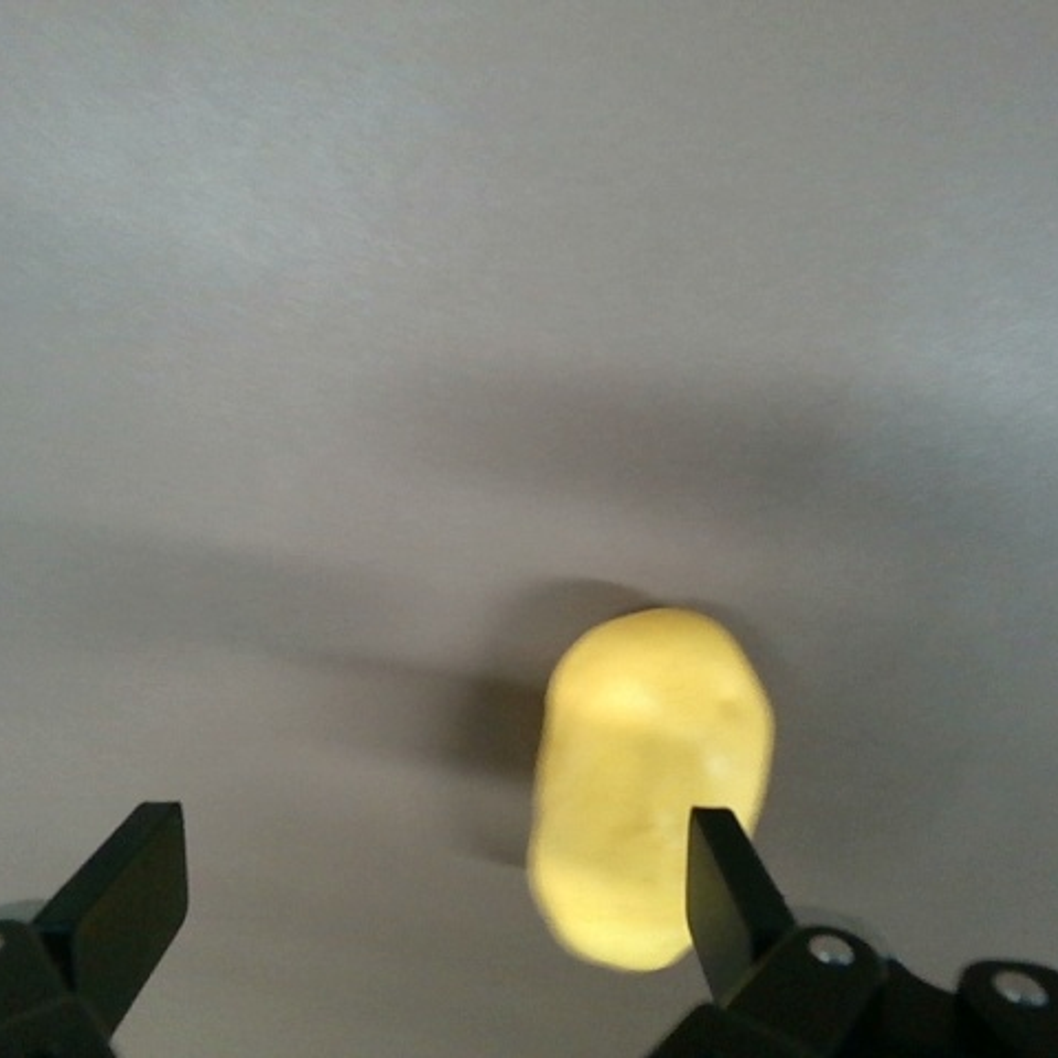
What's the end-to-end length of the pale yellow potato?
[a] 4.2 cm [b] 8.7 cm

b

From this photo, how wide is the pale yellow potato?
[a] 5.3 cm [b] 3.0 cm

a

depth of the pale yellow potato
[a] 19.0 cm [b] 37.6 cm [c] 13.5 cm [d] 26.7 cm

a

